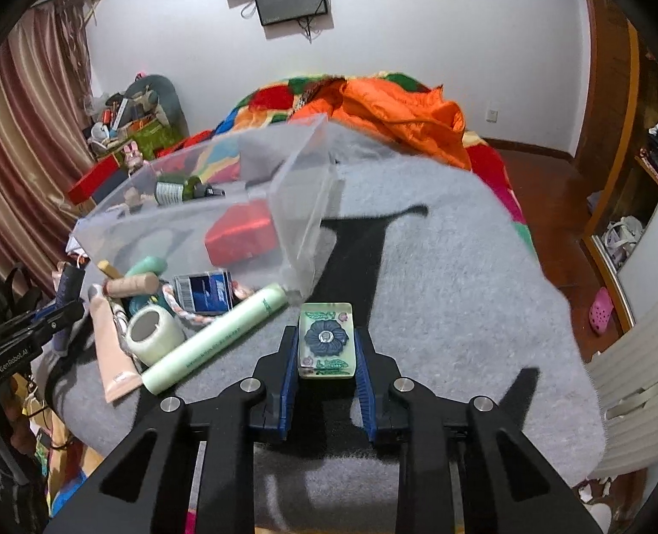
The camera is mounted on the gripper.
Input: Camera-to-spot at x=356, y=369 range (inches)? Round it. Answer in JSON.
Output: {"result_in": 4}
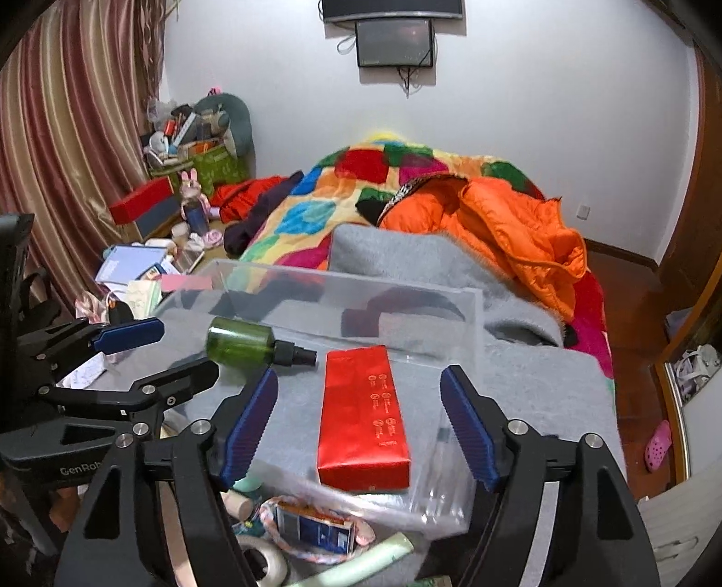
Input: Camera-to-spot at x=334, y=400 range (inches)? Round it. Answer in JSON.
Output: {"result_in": 8}
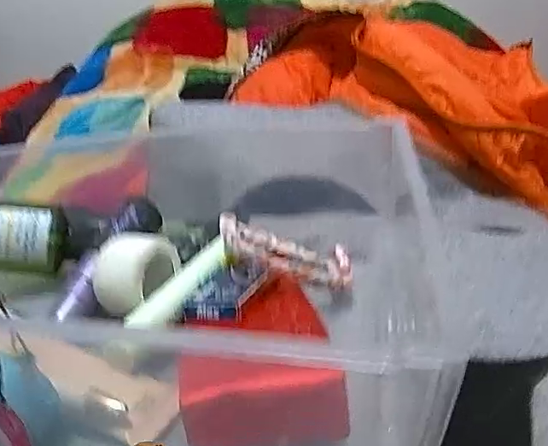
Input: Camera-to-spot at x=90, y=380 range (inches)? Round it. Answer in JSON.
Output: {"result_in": 5}
